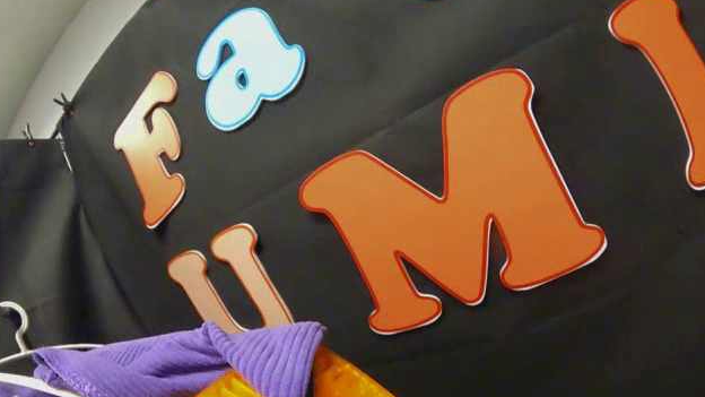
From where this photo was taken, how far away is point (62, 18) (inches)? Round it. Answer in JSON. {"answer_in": 62}
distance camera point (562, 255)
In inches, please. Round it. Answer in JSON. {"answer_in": 17}
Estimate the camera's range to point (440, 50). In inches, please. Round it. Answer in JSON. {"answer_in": 18}
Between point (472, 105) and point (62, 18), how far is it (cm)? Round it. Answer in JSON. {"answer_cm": 267}
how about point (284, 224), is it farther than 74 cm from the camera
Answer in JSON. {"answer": false}
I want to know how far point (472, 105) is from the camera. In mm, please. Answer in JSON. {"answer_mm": 450}
